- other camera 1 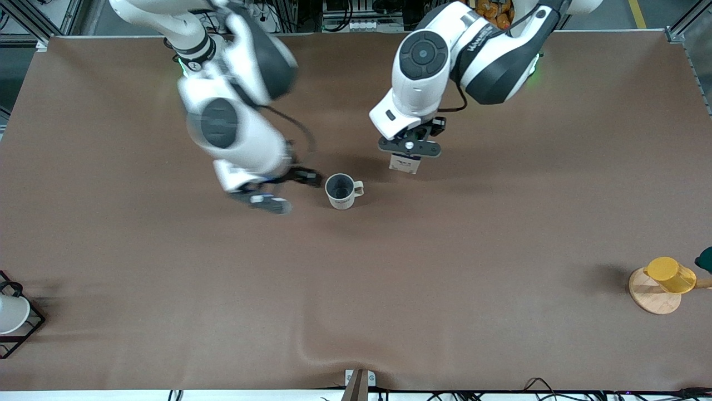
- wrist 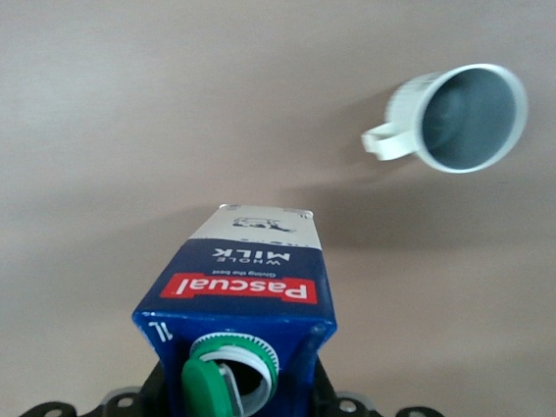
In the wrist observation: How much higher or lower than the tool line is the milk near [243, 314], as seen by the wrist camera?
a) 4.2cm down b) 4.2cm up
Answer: b
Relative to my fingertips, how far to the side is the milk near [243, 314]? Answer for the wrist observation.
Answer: 0.3cm to the right.
